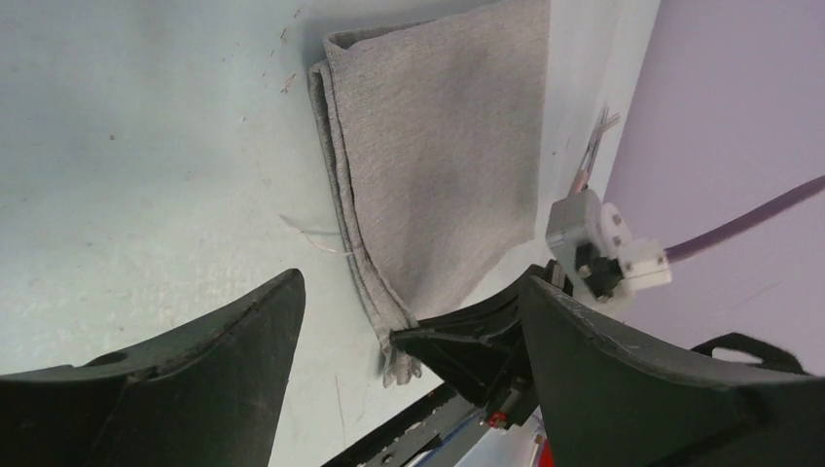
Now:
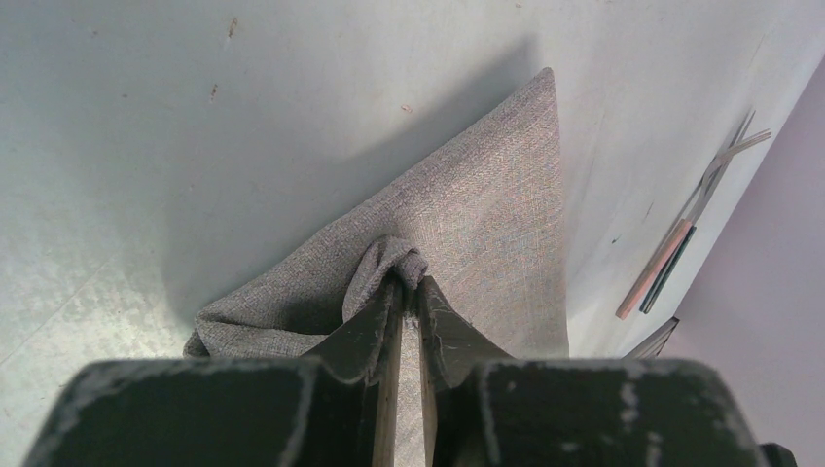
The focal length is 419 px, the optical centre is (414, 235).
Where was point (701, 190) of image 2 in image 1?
[589, 153]
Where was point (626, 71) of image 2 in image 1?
[563, 19]
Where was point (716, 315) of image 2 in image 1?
hidden
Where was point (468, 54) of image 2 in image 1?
out of view
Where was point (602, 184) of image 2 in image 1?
[552, 93]
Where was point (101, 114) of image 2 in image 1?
out of view
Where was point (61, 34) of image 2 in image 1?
out of view
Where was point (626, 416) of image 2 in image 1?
on the gripper
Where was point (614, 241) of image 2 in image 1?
[553, 153]
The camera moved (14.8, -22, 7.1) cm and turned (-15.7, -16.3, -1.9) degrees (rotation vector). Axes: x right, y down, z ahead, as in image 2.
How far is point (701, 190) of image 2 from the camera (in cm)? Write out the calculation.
Match in image 1: (589, 153)
Lens distortion: small
With the camera's turn undone = (589, 153) rotated by (15.7, 16.3, 1.9) degrees = (792, 2)
Disparity in y = 2 - 190 = -188 px
Pixels from centre = 2 - 235 = -233 px
Depth = (focal length × move down - pixels from centre × move ahead) / disparity = (419 × (-22) - (-233) × 7.1) / (-188) = (-9218 - (-1654.3)) / (-188) = -7563.7 / (-188) = 40.2 cm
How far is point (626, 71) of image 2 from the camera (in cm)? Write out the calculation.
Match in image 1: (563, 19)
Lens distortion: small
With the camera's turn undone = (563, 19) rotated by (15.7, 16.3, 1.9) degrees = (792, -213)
Disparity in y = -213 - 71 = -284 px
Pixels from centre = -213 - 235 = -448 px
Depth = (focal length × move down - pixels from centre × move ahead) / disparity = (419 × (-22) - (-448) × 7.1) / (-284) = (-9218 - (-3180.8)) / (-284) = -6037.2 / (-284) = 21.3 cm
